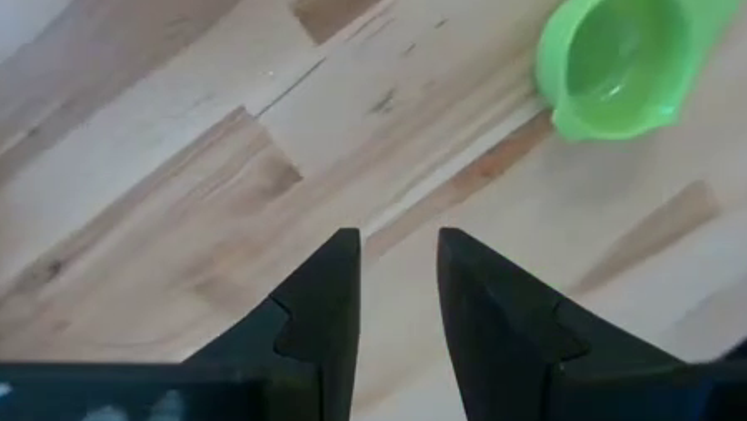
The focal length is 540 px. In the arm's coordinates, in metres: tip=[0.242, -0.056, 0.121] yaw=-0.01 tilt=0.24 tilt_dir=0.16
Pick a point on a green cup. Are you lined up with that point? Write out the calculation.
Green cup: pixel (619, 55)
Where the gripper would land: (308, 114)
Error right in the picture ≈ 0.145 m
Error up in the picture ≈ 0.021 m
Picture right, in the arm's axes = (cos(yaw), sin(yaw)) = (cos(-0.01), sin(-0.01)) = (1.000, -0.010)
Picture up, in the arm's axes = (-sin(yaw), cos(yaw)) = (0.010, 1.000)
Move = error right × picture right + error up × picture up = 0.145 × (1.000, -0.010) + 0.021 × (0.010, 1.000) = (0.145, 0.020) m
New position = tip + move = (0.242, -0.056) + (0.145, 0.020) = (0.387, -0.036) m
Distance to move = √(0.145² + 0.020²) = 0.146 m
Lined up (within 0.02 m)? 0.146 ≥ 0.02, so no
